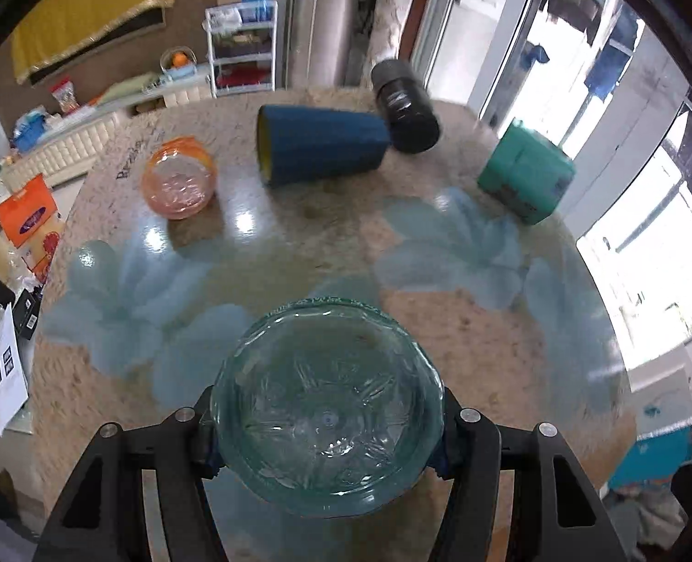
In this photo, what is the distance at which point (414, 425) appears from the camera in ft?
0.214

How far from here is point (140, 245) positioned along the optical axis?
0.199 metres

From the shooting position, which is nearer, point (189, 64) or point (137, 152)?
point (137, 152)

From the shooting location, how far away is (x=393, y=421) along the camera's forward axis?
0.066 m

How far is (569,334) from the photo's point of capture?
22.3 cm

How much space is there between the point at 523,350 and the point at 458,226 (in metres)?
0.134

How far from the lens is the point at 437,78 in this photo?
4.039ft

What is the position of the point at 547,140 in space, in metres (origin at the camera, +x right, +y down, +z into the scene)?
(0.228, -0.157, 0.226)

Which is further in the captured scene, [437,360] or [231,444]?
[437,360]

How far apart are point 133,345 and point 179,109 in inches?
14.45

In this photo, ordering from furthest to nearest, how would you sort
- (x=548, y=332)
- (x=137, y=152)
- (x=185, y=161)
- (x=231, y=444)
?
(x=137, y=152)
(x=548, y=332)
(x=185, y=161)
(x=231, y=444)

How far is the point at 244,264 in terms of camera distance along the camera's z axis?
0.205 meters

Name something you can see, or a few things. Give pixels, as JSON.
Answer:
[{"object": "green glass cup", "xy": [327, 409]}]

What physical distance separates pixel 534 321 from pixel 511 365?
5.8cm

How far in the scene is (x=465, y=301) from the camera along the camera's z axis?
0.220 metres

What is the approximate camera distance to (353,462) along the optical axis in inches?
2.40

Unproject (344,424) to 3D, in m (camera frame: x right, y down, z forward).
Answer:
(0.000, 0.037, 0.067)

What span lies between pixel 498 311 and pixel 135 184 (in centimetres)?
38.7
